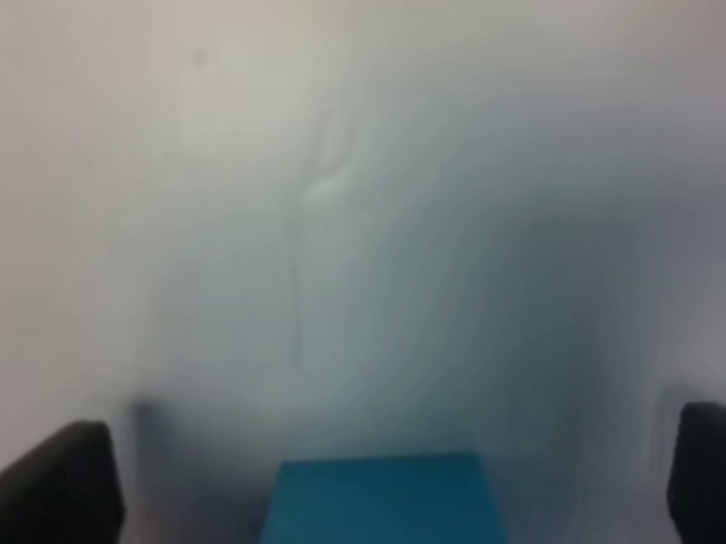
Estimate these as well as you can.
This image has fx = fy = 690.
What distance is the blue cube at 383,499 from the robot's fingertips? I'd put it at 10 mm.
